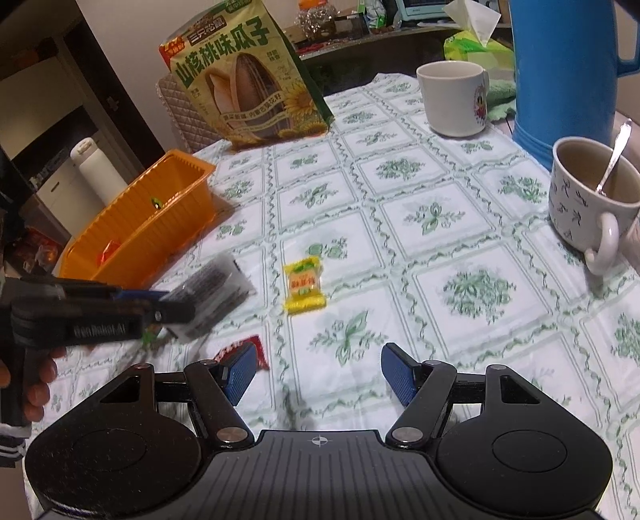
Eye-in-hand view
Seen from the camera, the spot at x=241, y=157 lies at a depth of 45.9 cm.
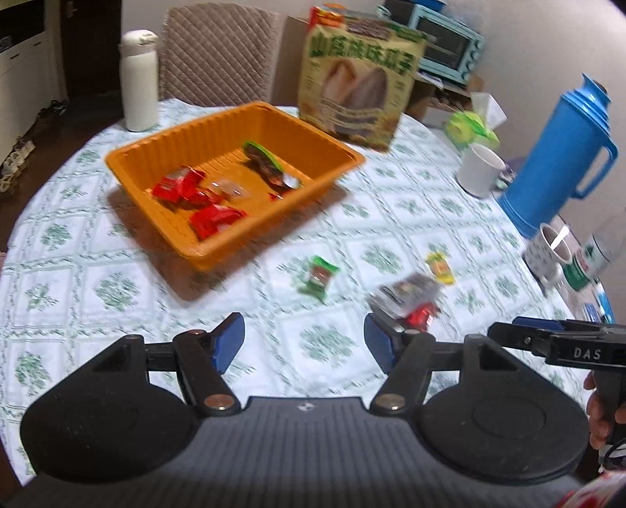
Seen from the camera, the spot at x=254, y=279 lies at a depth of 29.7 cm.
